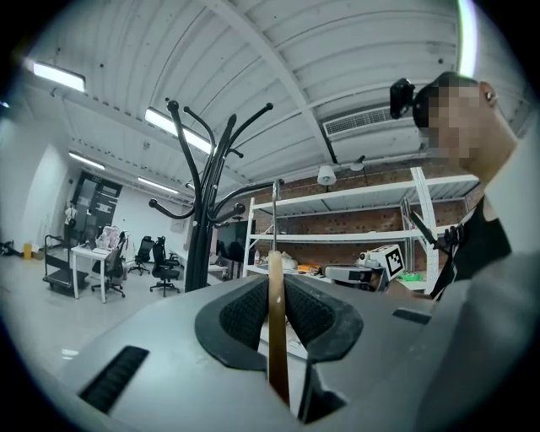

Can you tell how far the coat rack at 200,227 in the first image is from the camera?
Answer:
approximately 0.26 metres
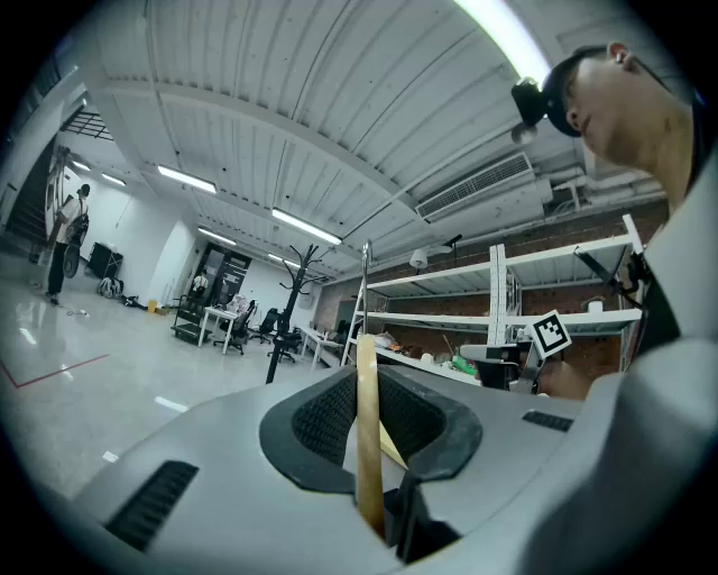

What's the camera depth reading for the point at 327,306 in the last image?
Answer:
approximately 5.62 metres
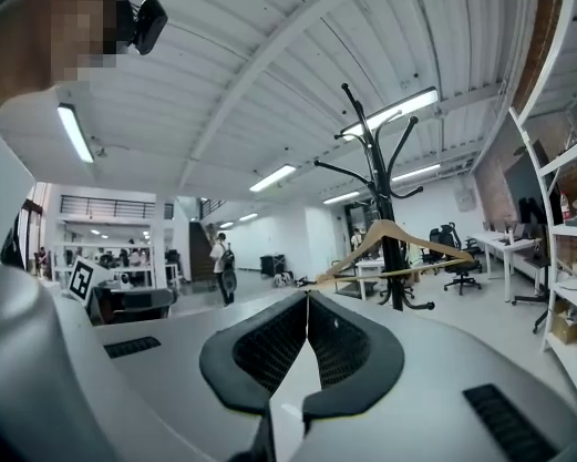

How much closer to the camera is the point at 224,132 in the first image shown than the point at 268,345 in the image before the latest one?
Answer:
4.11 metres
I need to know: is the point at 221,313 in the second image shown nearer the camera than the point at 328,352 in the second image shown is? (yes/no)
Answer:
yes
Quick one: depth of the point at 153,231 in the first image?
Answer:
approximately 3.62 metres
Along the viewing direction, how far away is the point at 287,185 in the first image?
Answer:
approximately 2.43 metres
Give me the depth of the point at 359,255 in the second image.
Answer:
approximately 3.84 metres
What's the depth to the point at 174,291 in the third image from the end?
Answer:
approximately 2.20 metres
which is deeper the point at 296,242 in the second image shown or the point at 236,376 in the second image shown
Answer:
the point at 296,242 in the second image shown
